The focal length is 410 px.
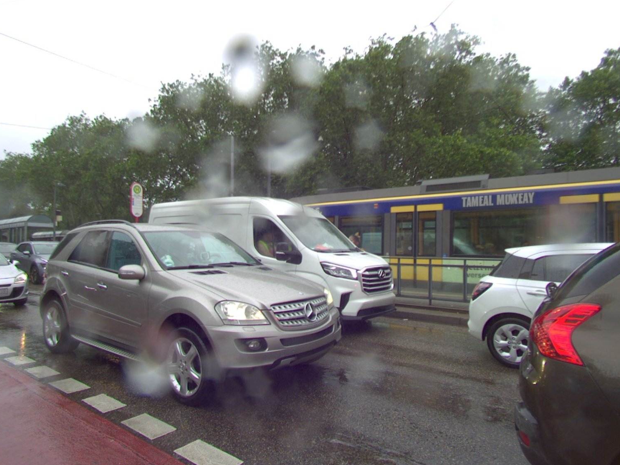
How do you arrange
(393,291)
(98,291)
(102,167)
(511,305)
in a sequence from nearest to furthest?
(98,291) → (511,305) → (393,291) → (102,167)

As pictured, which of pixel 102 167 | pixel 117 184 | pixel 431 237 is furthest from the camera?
pixel 117 184

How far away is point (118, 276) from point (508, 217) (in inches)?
378

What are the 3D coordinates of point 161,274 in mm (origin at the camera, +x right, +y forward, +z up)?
(-1493, 4025, -406)

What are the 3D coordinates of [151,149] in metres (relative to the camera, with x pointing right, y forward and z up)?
(-17.54, 44.40, 8.94)

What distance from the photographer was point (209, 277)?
155 inches

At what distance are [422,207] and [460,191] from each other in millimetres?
1047

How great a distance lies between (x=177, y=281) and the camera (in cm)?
390

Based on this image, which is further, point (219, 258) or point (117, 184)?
point (117, 184)

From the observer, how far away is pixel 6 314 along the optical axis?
853 cm

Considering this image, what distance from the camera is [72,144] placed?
197 feet

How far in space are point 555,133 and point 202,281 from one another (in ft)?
165

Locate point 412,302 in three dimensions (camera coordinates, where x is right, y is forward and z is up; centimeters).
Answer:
(223, 931, -149)

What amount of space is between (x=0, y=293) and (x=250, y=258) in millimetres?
7041

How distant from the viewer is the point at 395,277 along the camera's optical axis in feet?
24.8

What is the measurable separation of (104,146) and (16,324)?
48787 millimetres

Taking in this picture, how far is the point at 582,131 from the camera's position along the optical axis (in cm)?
4321

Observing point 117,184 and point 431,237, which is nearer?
point 431,237

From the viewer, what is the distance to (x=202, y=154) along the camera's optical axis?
44.8 metres

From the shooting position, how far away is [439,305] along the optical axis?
882cm

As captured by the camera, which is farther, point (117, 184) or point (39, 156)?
point (39, 156)

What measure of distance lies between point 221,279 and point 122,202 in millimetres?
57800

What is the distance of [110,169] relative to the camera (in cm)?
5368
